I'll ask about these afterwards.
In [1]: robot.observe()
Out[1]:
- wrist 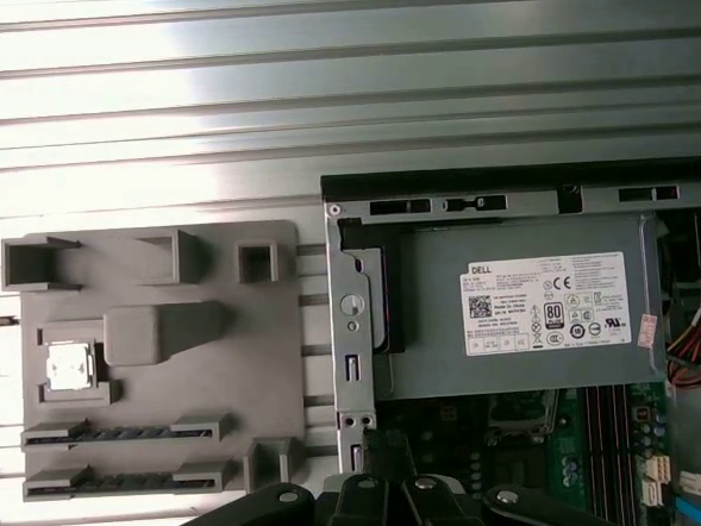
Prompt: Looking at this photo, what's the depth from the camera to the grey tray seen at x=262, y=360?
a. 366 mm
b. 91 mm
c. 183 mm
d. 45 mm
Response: a.

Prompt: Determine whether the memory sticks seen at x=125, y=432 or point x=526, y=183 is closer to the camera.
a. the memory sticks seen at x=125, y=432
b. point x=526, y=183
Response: b.

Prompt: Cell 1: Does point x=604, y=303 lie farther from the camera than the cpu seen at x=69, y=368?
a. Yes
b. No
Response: b.

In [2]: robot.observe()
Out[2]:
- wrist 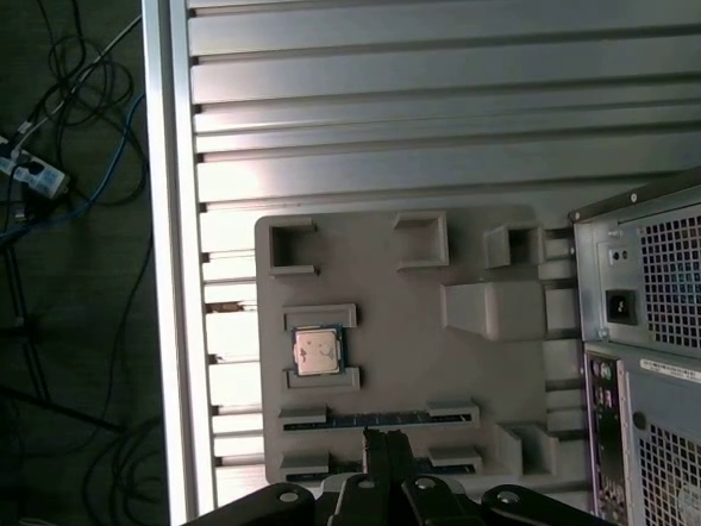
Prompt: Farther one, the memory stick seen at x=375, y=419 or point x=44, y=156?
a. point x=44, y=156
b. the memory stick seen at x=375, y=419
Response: a.

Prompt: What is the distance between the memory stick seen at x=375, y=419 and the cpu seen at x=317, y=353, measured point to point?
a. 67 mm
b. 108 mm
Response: a.

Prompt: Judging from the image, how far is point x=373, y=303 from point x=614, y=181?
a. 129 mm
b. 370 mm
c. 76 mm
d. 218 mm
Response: d.

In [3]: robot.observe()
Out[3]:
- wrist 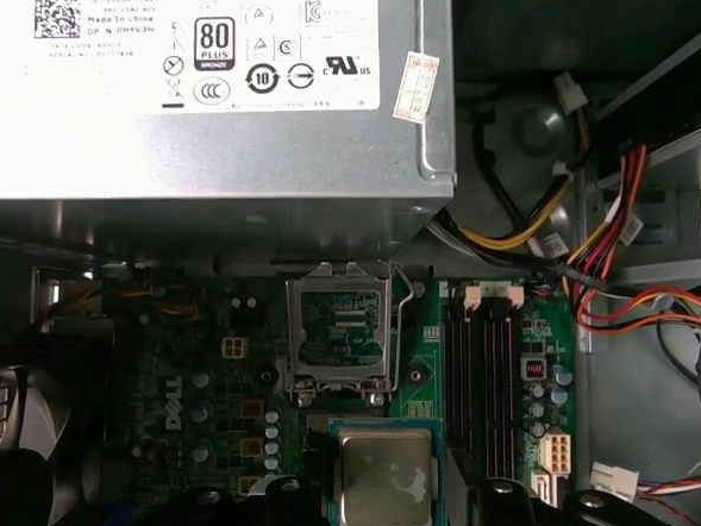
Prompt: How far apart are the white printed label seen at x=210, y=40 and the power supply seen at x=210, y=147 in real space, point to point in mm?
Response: 23 mm.

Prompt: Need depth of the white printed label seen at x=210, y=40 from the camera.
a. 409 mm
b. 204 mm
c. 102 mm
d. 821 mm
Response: c.

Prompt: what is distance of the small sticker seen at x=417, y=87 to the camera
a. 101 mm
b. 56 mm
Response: a.

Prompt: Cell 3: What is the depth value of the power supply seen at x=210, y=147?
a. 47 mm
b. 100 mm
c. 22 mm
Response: b.

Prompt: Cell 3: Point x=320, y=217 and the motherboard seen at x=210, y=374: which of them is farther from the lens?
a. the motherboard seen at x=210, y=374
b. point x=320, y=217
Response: a.

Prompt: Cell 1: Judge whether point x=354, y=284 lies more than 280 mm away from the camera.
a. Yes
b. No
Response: b.

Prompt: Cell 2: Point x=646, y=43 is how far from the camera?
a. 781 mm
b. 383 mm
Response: b.

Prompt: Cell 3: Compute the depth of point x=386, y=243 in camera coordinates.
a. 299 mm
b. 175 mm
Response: b.

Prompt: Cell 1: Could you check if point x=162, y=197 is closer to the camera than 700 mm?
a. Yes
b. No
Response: a.

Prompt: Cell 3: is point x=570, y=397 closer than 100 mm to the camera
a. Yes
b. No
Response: b.

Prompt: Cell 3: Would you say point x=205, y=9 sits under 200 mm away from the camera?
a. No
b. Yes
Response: b.

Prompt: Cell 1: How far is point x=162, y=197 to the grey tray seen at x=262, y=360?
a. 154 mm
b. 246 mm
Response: a.

